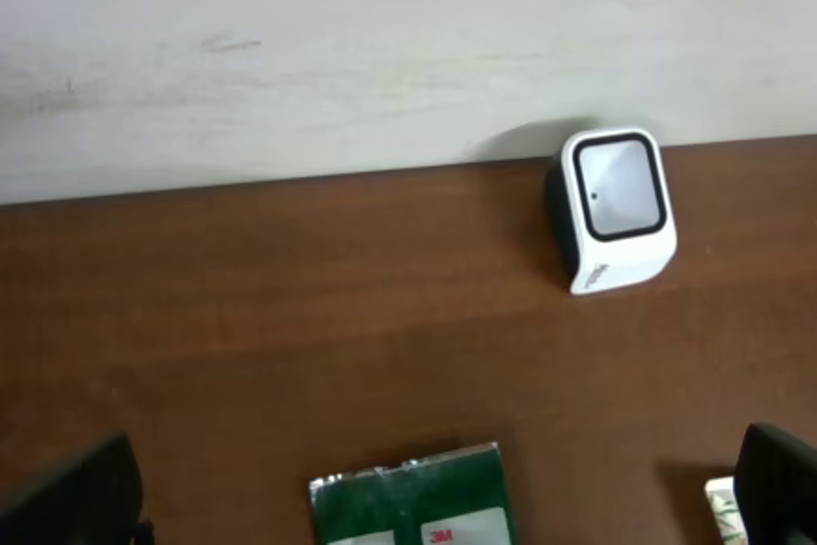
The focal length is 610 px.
Operator: What two moves in the plane at right angles to the fingers would put the TCP in line with the green packet near 413,519?
[A] right 2 cm, up 30 cm
[B] right 2 cm, down 30 cm
[C] left 2 cm, down 30 cm
[D] left 2 cm, up 30 cm
Robot: [C]
Operator: How far ahead, along the approach direction, is the green packet near 413,519 from the gripper fingers?
[A] 5 cm
[B] 24 cm
[C] 11 cm
Robot: [B]
